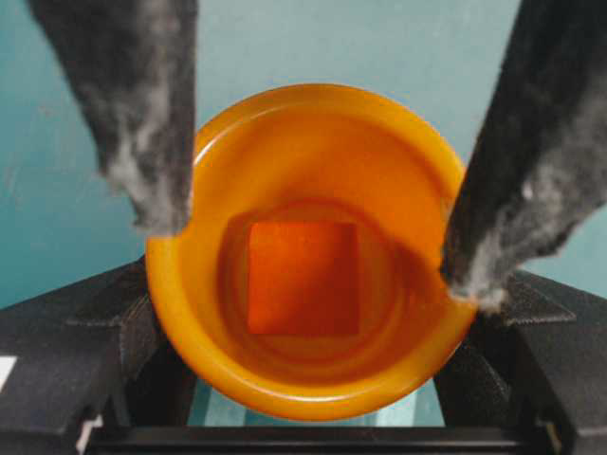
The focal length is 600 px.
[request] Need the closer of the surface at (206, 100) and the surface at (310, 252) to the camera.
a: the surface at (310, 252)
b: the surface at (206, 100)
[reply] a
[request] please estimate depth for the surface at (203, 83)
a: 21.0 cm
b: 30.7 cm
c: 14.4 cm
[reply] a
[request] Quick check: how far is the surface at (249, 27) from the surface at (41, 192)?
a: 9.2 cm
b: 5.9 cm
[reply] a
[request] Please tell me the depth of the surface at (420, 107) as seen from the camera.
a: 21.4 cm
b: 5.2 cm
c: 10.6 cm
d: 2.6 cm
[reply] a
